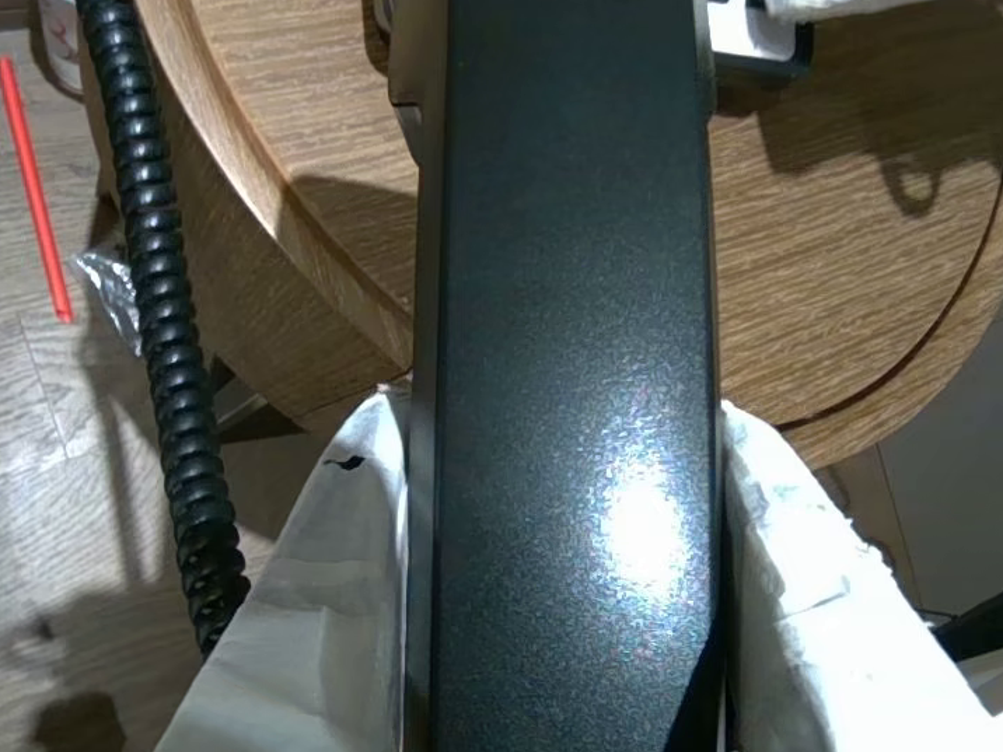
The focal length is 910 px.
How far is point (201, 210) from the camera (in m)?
0.303
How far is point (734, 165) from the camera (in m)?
0.350
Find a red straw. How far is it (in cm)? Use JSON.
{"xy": [4, 63], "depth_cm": 79.8}
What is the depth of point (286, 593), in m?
0.084
